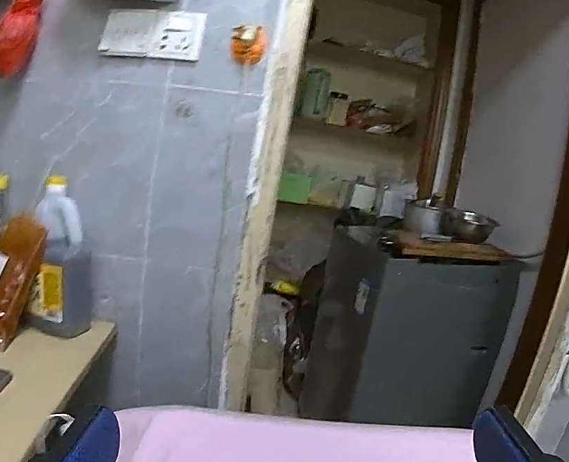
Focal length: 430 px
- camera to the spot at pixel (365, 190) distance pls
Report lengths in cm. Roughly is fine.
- From where the picture was taken, the spot at pixel (365, 190) is about 199 cm away.
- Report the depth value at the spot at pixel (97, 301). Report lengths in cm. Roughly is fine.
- Along the camera's viewing axis, the spot at pixel (97, 301) is 71 cm out.
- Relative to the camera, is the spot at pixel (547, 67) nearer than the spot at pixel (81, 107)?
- no
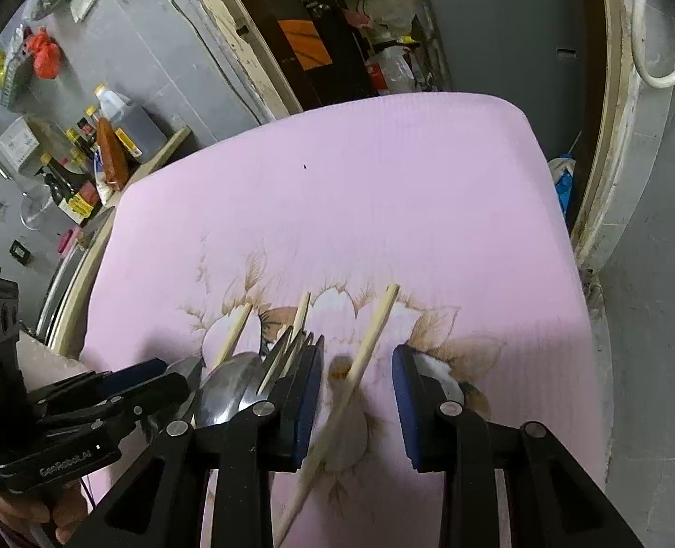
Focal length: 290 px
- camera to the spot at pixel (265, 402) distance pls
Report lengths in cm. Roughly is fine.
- From where the picture was taken, the spot at pixel (265, 402) is about 8 cm away.
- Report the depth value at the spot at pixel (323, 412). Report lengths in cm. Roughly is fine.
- Along the camera's viewing axis, the spot at pixel (323, 412) is 12 cm out.
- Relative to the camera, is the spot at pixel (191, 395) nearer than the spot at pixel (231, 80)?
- yes
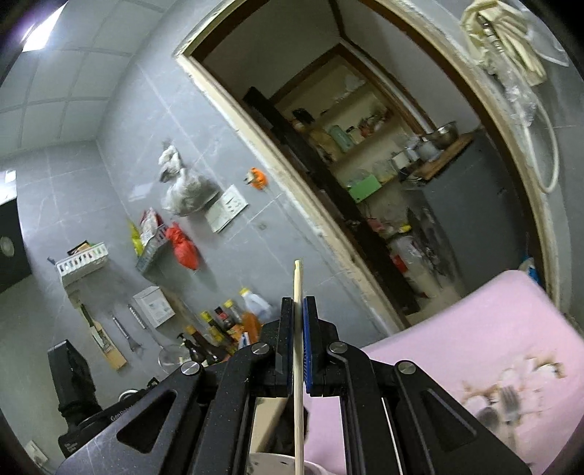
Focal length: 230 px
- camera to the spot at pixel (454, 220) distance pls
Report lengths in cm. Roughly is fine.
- From where the picture was taken, the spot at pixel (454, 220) is about 82 cm away.
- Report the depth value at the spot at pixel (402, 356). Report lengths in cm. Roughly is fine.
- Along the camera's viewing axis, the spot at pixel (402, 356) is 35 cm out.
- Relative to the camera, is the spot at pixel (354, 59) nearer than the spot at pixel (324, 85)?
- yes
